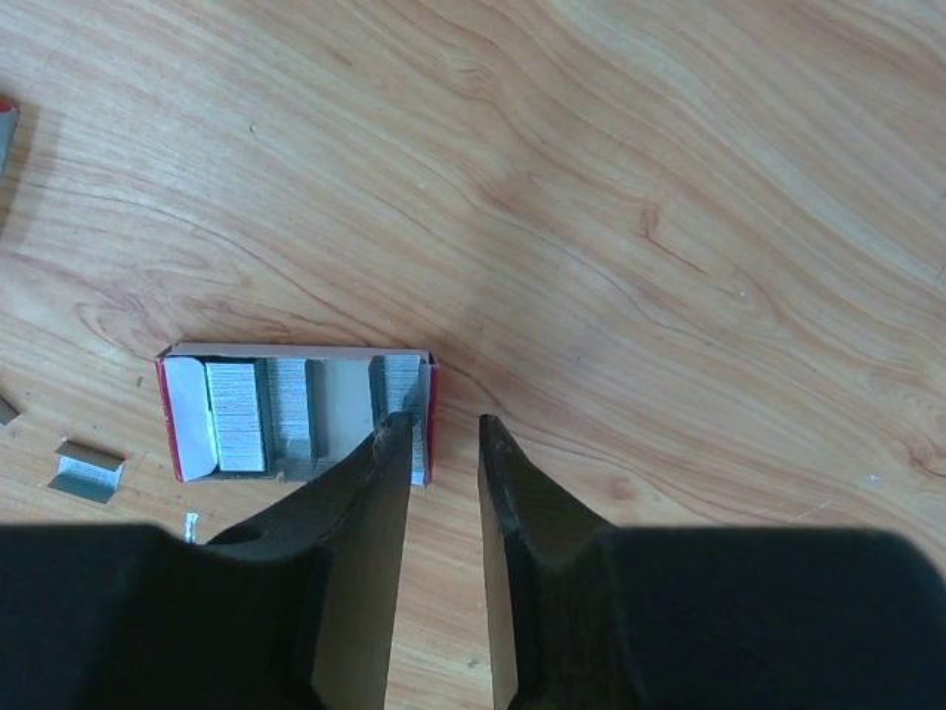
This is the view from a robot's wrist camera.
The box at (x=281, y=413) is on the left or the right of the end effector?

left

